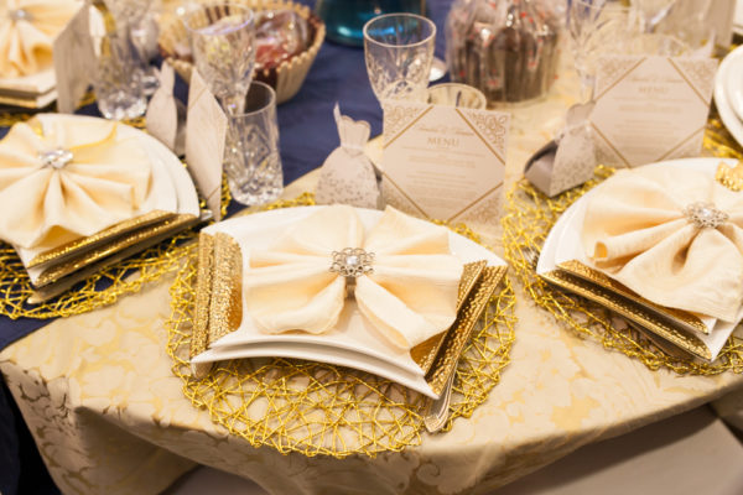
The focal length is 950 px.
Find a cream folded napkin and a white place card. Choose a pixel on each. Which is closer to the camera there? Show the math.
Cream folded napkin: at (378, 292), depth ≈ 95.2 cm
White place card: at (206, 142), depth ≈ 114.5 cm
Depths: 95.2 < 114.5
Closer: cream folded napkin
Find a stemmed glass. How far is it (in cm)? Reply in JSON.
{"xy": [399, 55], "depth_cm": 116.7}
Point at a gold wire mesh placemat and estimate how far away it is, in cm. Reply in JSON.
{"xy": [326, 387], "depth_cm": 95.8}
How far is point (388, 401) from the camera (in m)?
0.943
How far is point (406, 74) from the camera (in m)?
1.197
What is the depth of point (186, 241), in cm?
115.7
